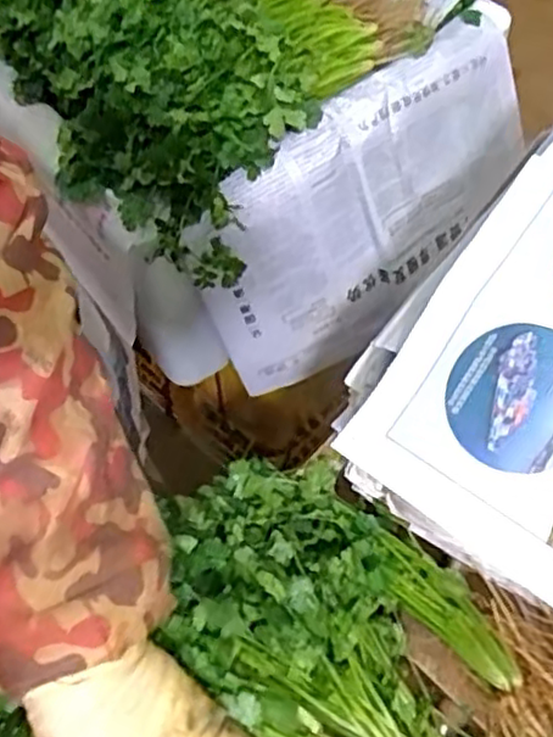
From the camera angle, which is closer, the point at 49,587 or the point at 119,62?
the point at 49,587

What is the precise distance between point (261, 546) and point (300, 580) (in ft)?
0.133

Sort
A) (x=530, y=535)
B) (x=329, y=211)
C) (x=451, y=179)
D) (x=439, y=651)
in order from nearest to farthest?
(x=530, y=535)
(x=439, y=651)
(x=329, y=211)
(x=451, y=179)

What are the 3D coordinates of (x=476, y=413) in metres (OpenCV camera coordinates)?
(0.101, 0.022, 0.378)

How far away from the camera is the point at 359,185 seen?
66.1cm

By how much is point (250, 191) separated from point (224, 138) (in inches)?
2.14

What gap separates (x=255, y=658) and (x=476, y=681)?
153mm

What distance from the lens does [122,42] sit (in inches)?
23.87

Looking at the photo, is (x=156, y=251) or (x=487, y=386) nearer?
(x=487, y=386)

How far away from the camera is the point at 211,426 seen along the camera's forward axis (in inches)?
50.21

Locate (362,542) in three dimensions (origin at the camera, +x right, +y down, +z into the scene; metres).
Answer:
(0.060, 0.122, 0.533)

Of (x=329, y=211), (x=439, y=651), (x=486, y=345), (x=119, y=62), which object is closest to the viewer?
(x=486, y=345)

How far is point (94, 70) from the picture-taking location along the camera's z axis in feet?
2.049

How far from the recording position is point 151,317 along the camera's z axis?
68.0cm

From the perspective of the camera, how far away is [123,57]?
0.594 m

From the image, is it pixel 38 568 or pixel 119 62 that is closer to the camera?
pixel 38 568

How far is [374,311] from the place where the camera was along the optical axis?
733 mm

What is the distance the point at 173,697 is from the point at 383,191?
0.461 m

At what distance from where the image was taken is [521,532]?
350 mm

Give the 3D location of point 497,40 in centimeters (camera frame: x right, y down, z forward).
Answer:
(21.0, -31.1, 69.7)

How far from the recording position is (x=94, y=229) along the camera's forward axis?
0.635 metres

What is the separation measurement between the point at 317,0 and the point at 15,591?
1.838ft

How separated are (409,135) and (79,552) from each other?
482 mm
